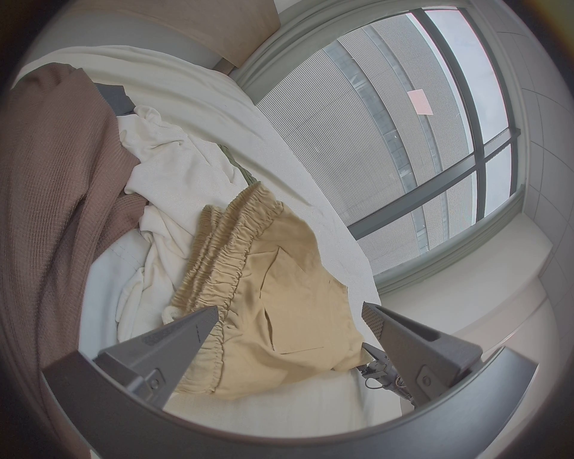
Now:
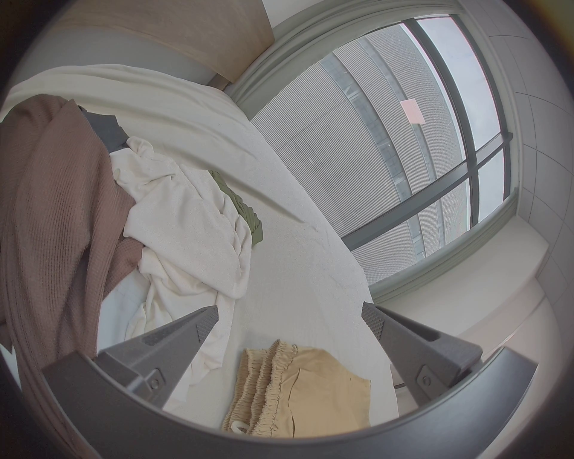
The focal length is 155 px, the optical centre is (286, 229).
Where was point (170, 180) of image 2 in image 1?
[178, 145]
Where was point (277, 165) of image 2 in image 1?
[283, 151]
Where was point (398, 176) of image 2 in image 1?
[404, 168]
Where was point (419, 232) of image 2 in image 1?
[423, 226]
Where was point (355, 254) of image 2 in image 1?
[360, 243]
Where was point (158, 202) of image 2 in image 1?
[165, 162]
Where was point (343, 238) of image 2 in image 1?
[349, 226]
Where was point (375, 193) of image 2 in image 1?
[381, 183]
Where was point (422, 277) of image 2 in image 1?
[424, 271]
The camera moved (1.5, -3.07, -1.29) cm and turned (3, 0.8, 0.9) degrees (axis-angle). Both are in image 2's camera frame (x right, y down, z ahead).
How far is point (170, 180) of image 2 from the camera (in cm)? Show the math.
In image 1: (178, 145)
Lens distortion: too large to triangulate
Depth ~ 17.1 cm
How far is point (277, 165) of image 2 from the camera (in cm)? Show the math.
In image 1: (283, 151)
Lens distortion: too large to triangulate
Depth ~ 77.3 cm
